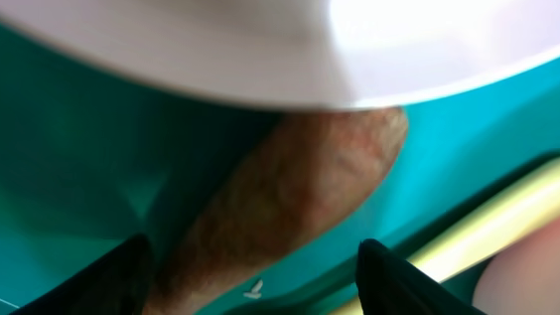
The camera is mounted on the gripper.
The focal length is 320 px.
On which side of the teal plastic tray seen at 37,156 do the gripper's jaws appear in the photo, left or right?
right
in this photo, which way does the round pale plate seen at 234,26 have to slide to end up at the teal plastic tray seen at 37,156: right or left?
left
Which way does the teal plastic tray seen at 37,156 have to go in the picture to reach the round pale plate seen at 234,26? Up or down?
up
